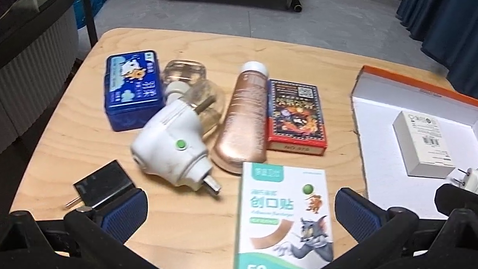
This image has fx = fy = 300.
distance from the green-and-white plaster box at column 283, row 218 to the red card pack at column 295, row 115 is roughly twelve centimetres
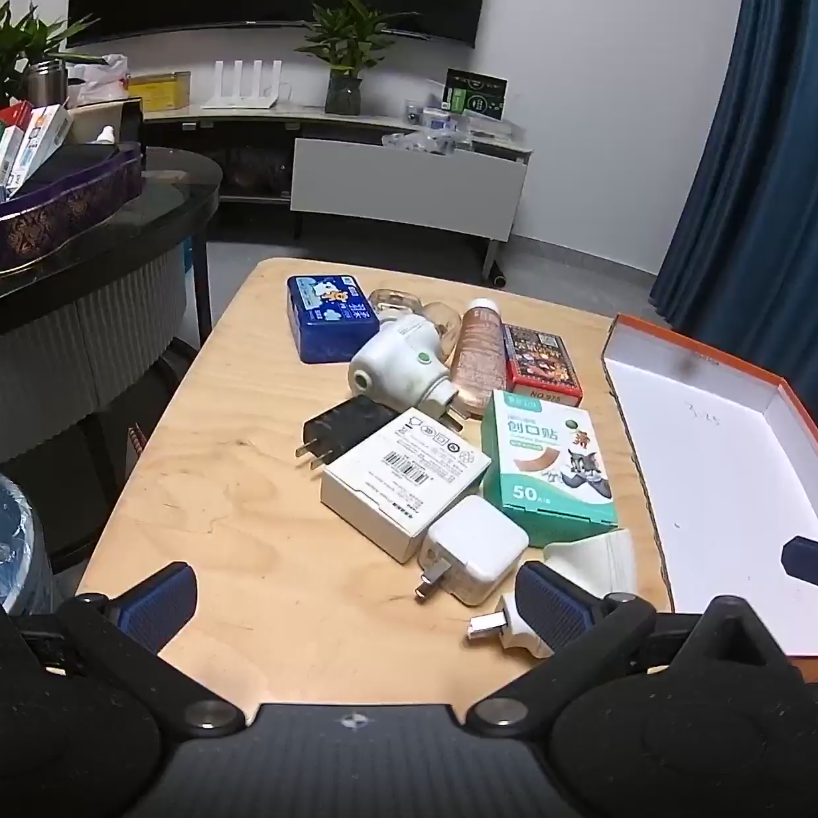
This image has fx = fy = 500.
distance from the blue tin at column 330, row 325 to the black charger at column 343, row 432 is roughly ten centimetres
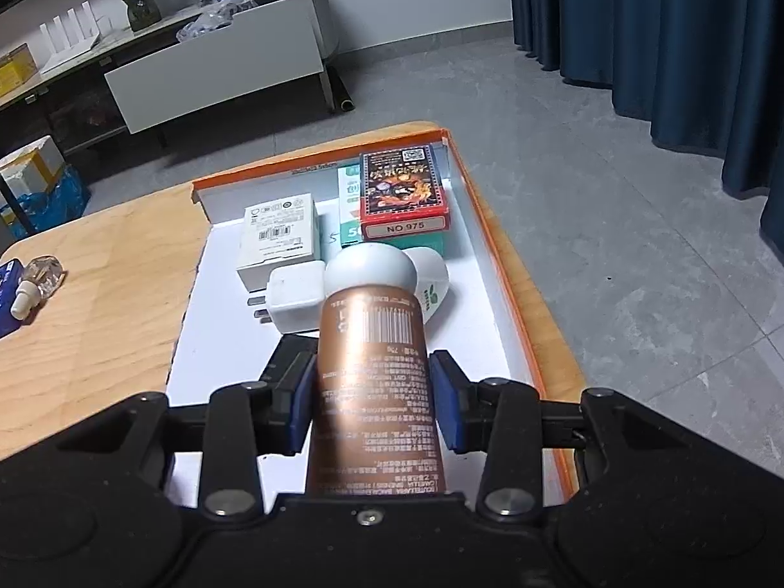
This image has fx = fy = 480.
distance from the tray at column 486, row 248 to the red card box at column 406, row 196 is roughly seven centimetres
